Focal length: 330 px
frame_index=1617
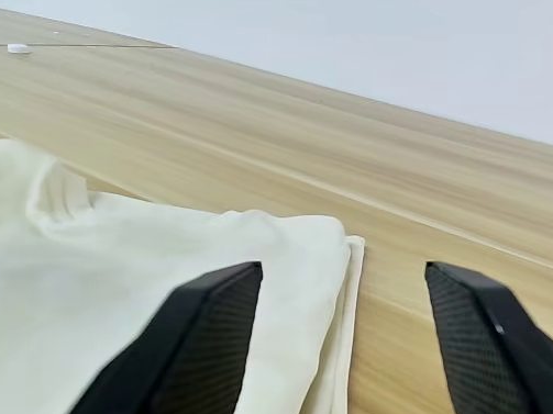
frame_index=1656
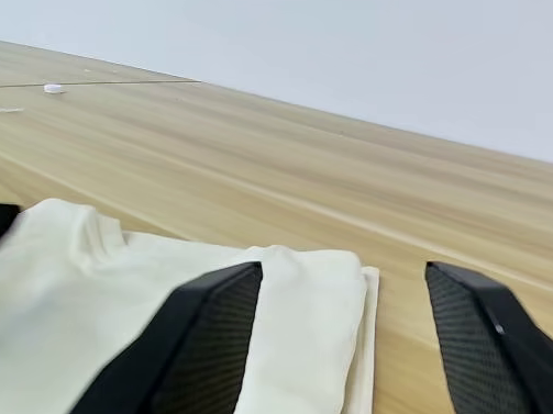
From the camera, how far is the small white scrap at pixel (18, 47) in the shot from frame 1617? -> 62.7 cm
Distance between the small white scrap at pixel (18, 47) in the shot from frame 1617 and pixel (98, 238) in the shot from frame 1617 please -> 56.6 cm
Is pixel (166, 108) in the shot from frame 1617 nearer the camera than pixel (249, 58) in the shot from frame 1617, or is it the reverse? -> Pixel (166, 108) in the shot from frame 1617
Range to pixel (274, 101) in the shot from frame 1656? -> 71.2 cm
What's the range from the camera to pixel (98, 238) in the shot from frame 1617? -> 23.9 cm
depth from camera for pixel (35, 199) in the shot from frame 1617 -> 25.0 cm
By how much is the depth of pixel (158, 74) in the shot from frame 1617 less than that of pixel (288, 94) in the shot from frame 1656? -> 9.5 cm
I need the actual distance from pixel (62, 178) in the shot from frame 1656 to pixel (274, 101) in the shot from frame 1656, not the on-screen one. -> 44.4 cm
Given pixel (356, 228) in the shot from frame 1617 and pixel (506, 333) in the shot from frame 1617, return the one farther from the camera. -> Pixel (356, 228) in the shot from frame 1617
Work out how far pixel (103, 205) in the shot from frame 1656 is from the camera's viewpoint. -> 32.6 cm
